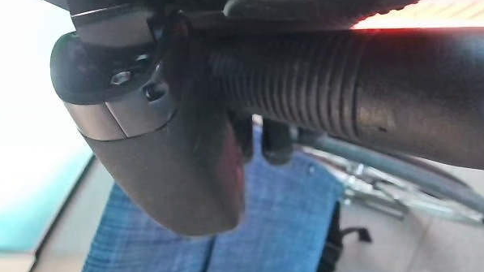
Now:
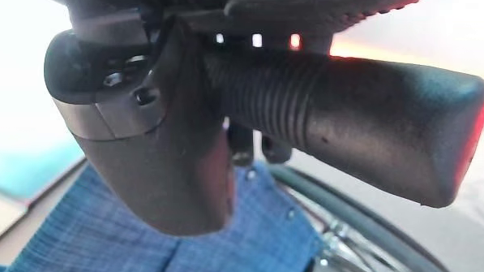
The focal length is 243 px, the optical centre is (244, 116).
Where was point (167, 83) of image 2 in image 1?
on the gripper
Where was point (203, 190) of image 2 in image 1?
on the gripper
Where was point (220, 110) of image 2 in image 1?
on the gripper
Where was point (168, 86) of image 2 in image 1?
on the gripper
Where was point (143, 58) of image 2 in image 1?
on the gripper
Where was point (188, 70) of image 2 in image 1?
on the gripper
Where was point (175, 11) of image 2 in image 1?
on the gripper
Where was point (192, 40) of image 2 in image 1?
on the gripper
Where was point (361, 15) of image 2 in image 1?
on the gripper
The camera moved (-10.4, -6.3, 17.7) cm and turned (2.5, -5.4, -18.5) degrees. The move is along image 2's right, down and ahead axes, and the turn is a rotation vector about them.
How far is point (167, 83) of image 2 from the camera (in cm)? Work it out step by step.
Match in image 1: it moves with the camera, so can't triangulate
Depth: about 6.1 cm
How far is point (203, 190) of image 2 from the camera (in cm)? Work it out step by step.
Match in image 1: it moves with the camera, so can't triangulate
Depth: about 8.1 cm
